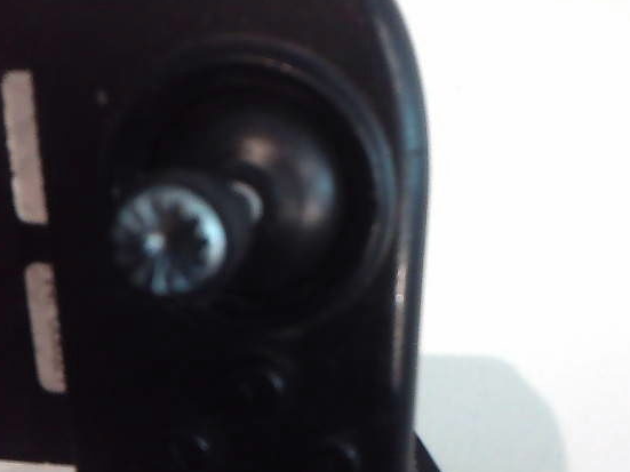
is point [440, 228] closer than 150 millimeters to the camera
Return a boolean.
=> true
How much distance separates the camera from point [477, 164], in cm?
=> around 9.2 centimeters
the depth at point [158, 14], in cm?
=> around 6.6 centimeters
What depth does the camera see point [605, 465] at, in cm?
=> around 10.6 centimeters
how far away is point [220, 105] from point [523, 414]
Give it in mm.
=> around 86 millimeters
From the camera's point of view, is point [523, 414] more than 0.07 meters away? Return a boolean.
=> true
